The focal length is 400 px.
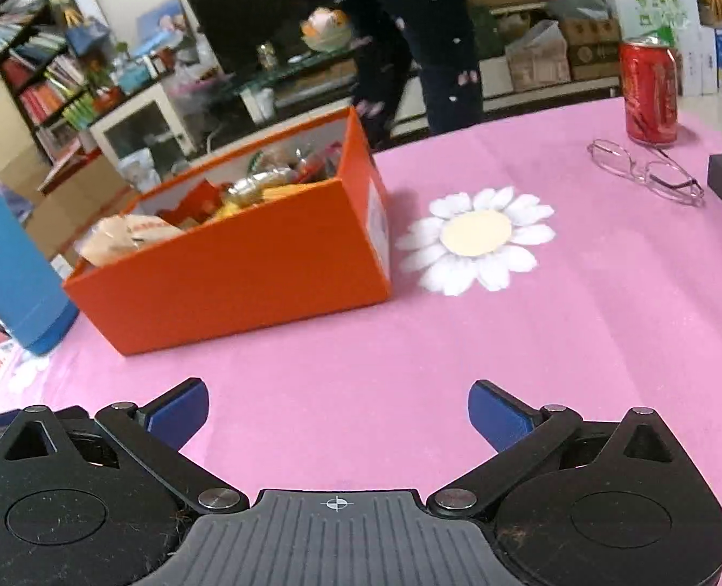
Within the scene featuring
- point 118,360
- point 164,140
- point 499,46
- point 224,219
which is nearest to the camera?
point 224,219

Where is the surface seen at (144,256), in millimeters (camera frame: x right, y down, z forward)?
(-163, -27, 271)

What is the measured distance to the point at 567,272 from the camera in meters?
0.26

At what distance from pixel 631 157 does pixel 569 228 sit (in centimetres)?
14.7

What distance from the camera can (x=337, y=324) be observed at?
299mm

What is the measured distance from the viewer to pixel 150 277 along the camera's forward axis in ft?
0.93

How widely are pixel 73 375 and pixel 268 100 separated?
141.1cm

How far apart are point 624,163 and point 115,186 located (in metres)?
1.79

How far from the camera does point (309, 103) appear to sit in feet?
4.79

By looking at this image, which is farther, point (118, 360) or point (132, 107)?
point (132, 107)

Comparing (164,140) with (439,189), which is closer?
(439,189)

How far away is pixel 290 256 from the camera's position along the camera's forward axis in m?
0.27

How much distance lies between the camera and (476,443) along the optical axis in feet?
0.64

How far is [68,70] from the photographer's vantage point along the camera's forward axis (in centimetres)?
148.1

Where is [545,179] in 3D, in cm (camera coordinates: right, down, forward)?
(17.9, -10.8, 34.9)

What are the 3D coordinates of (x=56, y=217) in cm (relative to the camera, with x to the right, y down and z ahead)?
(-118.7, -29.5, 122.2)

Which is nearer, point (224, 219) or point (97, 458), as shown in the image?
point (97, 458)

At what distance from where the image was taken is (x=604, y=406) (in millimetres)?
179

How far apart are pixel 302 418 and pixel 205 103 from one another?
1.72 m

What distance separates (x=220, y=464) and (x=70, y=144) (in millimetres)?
2380

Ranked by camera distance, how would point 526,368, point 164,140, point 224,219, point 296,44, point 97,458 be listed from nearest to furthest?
1. point 97,458
2. point 526,368
3. point 224,219
4. point 296,44
5. point 164,140

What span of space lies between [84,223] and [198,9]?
3.582 feet

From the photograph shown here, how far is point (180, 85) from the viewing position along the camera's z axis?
4.854 ft
